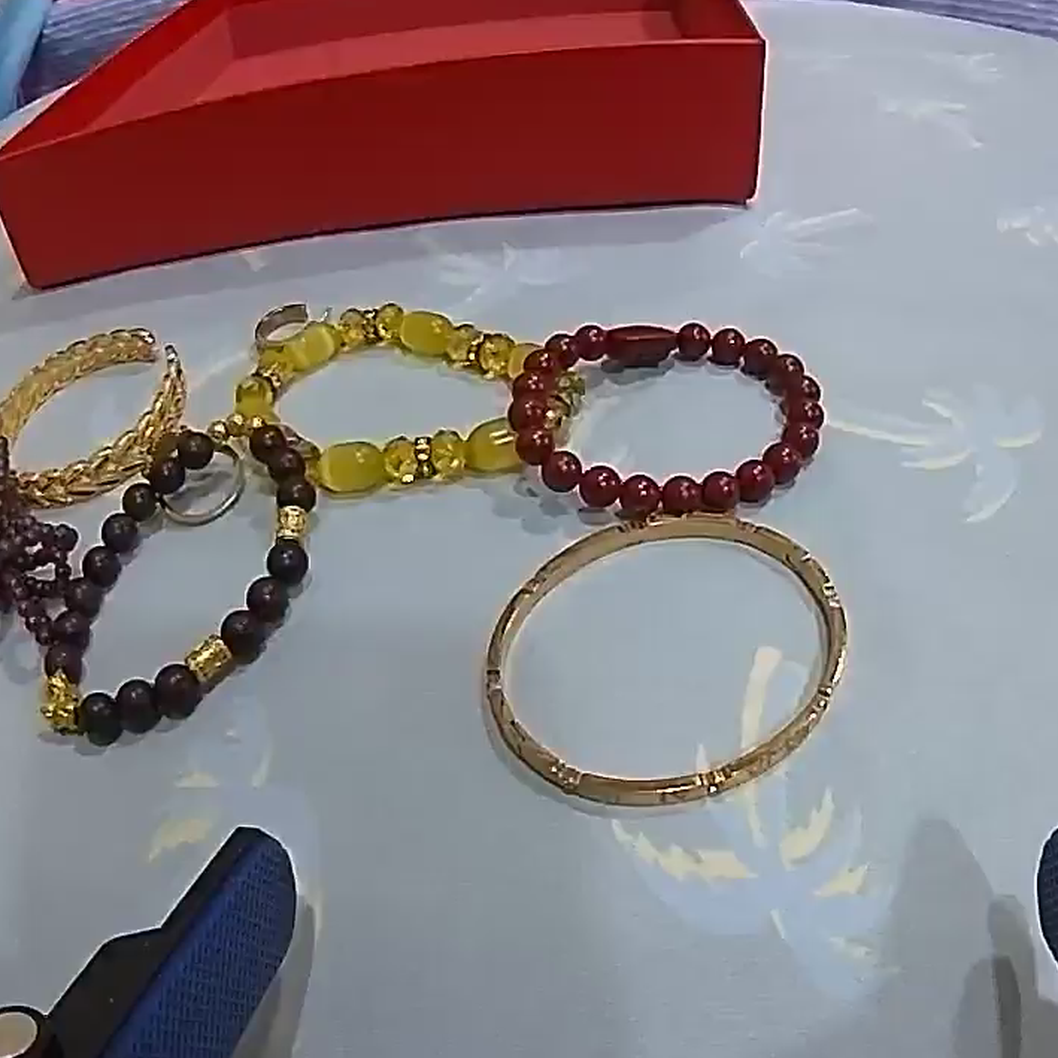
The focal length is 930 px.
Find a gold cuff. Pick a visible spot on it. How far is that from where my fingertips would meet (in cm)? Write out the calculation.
Where the fingertips would meet: at (675, 836), depth ~ 12.9 cm
Gold cuff: at (642, 793), depth ~ 13.8 cm
Ahead = object depth - fingertip depth = 13.8 - 12.9 = 0.9 cm
Right of the fingertips ~ -0.5 cm
Down from the fingertips ~ -0.4 cm
Total distance = sqrt(ahead**2 + right**2 + down**2) = sqrt(0.9**2 + (-0.5)**2 + (-0.4)**2) = 1.1 cm
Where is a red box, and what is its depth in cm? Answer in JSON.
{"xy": [567, 66], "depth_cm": 21.7}
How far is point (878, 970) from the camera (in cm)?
11.9
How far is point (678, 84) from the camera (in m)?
0.223
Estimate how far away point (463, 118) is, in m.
0.226
